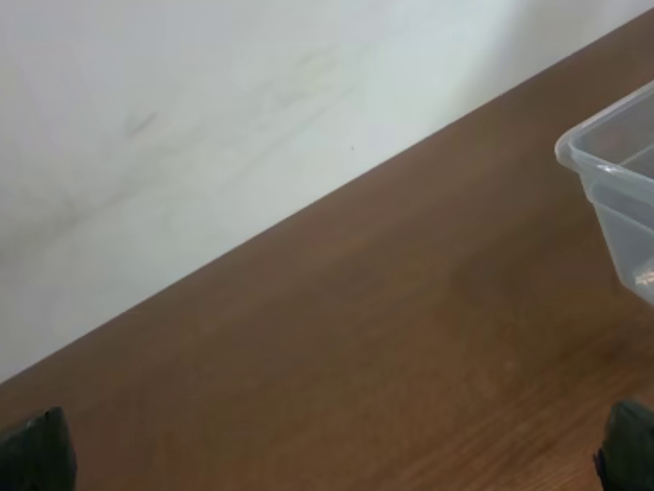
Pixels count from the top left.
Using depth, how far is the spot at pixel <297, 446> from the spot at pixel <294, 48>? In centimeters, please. 40.2 centimetres
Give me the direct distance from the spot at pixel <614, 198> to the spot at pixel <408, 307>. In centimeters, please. 17.2 centimetres
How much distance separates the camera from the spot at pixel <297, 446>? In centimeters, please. 34.4 centimetres
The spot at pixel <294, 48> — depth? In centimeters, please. 57.0 centimetres
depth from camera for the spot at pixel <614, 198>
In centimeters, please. 26.9 centimetres
